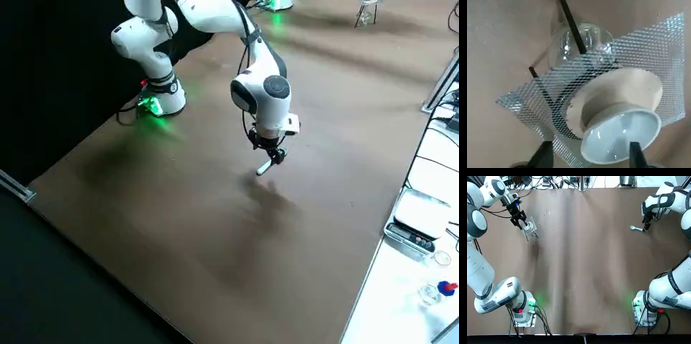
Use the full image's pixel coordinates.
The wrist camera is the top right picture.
What left/right and up/down correction puts the white crucible at (x=617, y=129) dead ahead of the jaws? Reply in plain English. -> Roughly 0.020 m to the right and 0.017 m up.
